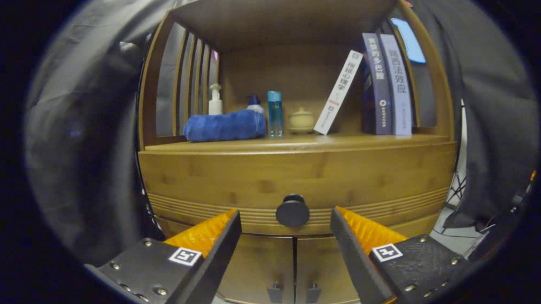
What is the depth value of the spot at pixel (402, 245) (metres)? About 0.062 metres
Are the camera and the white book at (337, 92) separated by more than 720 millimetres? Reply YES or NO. NO
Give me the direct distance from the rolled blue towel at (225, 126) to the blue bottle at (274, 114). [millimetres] About 198 millimetres
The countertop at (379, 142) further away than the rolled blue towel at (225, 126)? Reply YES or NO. NO
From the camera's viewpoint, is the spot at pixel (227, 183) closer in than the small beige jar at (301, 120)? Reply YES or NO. YES
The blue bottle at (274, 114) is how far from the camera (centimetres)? About 49.6 centimetres
